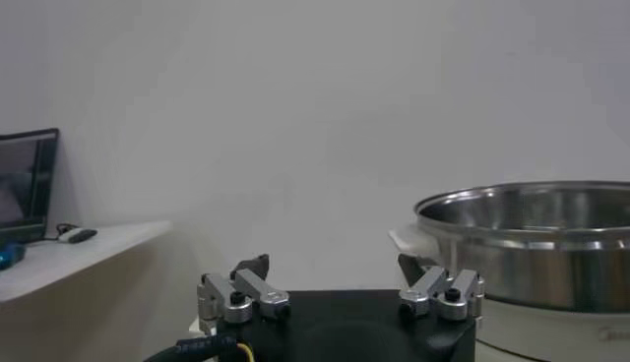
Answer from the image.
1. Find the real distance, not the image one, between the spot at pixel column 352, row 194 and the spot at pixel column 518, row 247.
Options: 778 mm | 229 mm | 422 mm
422 mm
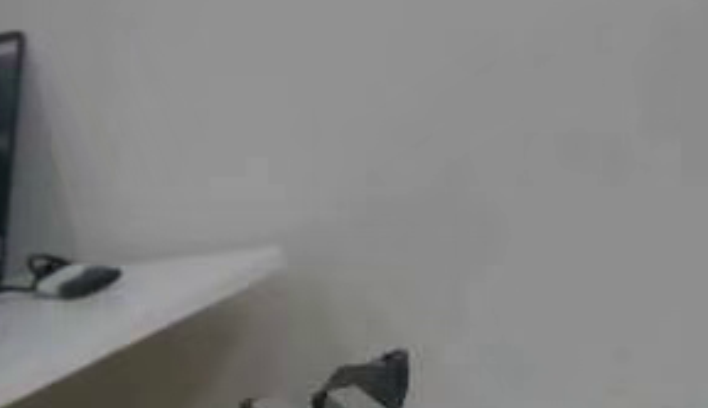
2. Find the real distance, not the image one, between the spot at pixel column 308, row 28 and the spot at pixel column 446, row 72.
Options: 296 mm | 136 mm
136 mm
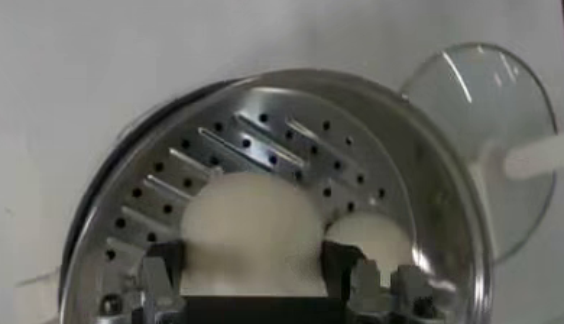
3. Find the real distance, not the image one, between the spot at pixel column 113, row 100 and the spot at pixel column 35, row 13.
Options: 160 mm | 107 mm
107 mm
